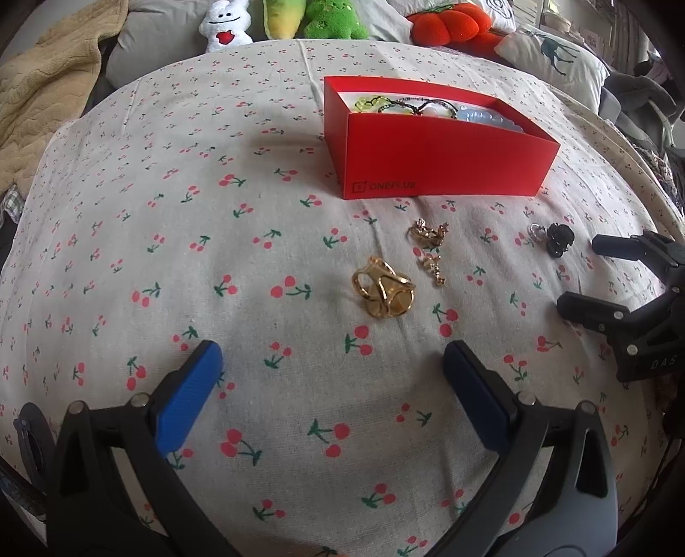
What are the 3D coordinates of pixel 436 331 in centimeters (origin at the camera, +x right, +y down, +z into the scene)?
(4.7, 2.7, 10.7)

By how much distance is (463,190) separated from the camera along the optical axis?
0.531 ft

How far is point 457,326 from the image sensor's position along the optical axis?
10.9 centimetres

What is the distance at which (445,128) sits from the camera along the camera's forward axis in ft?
0.40

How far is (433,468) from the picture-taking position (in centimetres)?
7.0

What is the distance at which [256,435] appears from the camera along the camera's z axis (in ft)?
0.27

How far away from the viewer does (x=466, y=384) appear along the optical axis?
0.08 metres

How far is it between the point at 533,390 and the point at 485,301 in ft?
0.17

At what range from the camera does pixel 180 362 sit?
97mm

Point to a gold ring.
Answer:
[382,294]

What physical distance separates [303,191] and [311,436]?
12.9cm

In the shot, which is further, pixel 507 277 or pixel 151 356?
pixel 507 277

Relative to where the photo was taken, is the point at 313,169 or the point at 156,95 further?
the point at 156,95

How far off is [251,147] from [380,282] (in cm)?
14.6

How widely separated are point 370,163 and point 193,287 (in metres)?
0.12

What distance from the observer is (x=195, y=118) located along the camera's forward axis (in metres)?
0.23

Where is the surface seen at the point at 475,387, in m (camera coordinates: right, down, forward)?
(0.050, 0.041, 0.074)

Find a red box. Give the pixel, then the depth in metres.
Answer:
(441, 158), 0.140 metres

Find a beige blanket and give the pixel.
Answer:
(38, 94)

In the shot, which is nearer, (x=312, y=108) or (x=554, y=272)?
(x=554, y=272)
